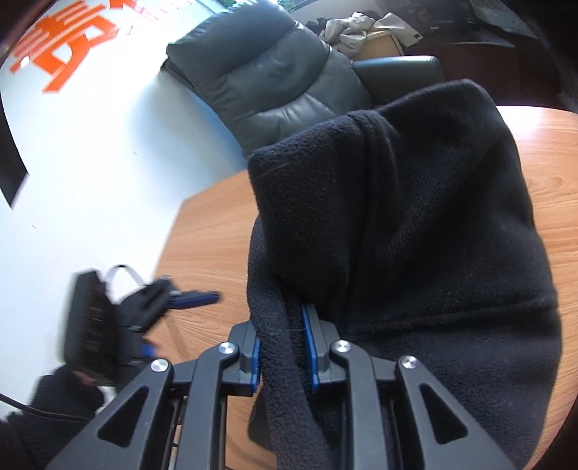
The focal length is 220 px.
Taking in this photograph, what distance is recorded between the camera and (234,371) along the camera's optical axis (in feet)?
0.242

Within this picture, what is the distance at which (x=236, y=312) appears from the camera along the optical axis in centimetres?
44.7

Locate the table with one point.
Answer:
(202, 231)

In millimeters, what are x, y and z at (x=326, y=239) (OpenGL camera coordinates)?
(23, 2, -115)

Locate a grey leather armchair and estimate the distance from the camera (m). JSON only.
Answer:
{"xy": [281, 83], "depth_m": 0.692}

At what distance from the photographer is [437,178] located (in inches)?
5.14

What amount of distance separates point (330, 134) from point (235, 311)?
41.9cm

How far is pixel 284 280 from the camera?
0.118 meters

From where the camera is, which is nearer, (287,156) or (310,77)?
(287,156)

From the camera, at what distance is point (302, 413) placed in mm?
64

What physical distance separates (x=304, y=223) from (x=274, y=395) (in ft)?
0.261

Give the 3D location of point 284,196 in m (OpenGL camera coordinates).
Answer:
(0.001, 0.022, -0.102)

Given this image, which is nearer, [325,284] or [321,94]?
[325,284]

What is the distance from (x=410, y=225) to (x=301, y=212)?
84 millimetres

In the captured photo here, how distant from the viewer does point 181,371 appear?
0.227ft

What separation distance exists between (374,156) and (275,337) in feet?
0.368

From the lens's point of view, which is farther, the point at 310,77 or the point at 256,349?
the point at 310,77

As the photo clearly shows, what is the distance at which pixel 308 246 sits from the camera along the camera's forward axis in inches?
4.43

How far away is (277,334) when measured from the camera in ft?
0.302
